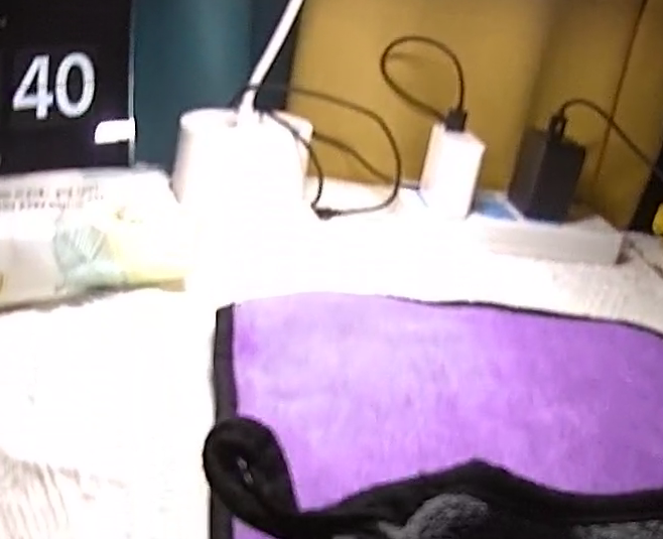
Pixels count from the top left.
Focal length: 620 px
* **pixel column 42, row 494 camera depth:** 20.4 centimeters.
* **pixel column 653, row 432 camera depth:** 28.4 centimeters.
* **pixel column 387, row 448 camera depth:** 24.9 centimeters.
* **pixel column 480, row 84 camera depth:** 46.9 centimeters.
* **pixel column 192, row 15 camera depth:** 42.3 centimeters.
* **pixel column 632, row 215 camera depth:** 55.0 centimeters.
